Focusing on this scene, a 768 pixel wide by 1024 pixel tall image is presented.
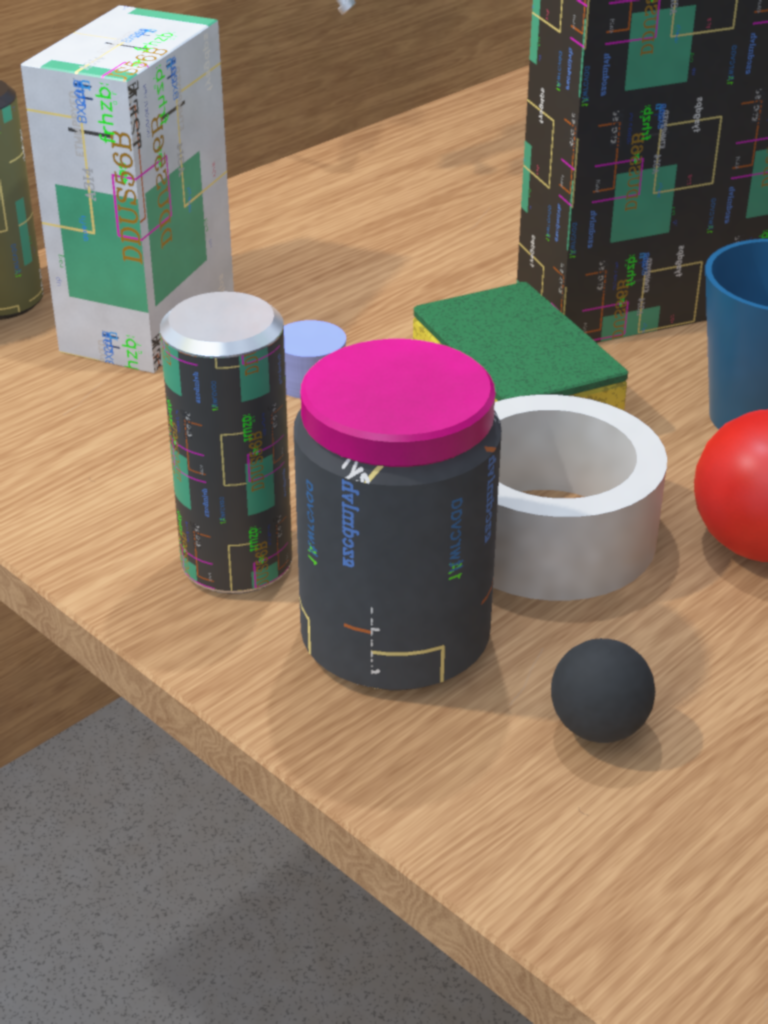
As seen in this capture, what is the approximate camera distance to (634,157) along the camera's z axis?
86.5cm

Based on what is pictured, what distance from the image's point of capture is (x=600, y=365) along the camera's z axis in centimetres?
83.0

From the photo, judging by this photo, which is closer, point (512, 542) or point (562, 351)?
point (512, 542)

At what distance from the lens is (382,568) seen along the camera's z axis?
637mm

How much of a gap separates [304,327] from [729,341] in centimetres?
23.5

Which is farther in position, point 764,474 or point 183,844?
point 183,844

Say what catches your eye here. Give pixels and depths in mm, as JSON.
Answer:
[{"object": "ball", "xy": [603, 690], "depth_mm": 630}, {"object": "jar", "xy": [396, 512], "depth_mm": 620}]

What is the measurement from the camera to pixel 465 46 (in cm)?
164.2

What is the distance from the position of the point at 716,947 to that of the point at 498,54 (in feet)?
4.221

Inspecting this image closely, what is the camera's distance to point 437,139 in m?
1.174

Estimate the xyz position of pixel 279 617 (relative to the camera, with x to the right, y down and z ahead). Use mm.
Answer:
(-48, 48, 723)

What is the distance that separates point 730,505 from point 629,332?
0.761 ft

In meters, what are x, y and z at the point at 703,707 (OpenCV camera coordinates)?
(0.136, 0.083, 0.675)

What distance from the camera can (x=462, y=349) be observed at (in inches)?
33.21

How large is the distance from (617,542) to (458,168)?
0.488 meters

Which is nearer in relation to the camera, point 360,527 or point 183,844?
point 360,527

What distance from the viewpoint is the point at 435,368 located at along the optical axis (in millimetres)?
646

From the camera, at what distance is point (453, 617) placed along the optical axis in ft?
2.167
